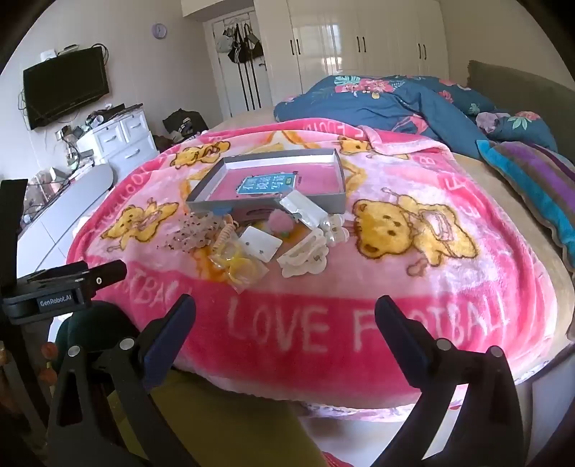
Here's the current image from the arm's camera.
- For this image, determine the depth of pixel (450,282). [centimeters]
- Somewhere near 22.3 cm.
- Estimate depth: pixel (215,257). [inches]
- 12.2 in or so.
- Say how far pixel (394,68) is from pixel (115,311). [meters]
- About 3.140 m apart.
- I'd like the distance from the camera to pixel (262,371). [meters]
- 0.209 m.
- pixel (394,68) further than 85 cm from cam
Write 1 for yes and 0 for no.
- 1
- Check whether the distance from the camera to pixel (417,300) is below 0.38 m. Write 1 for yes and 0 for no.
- 1
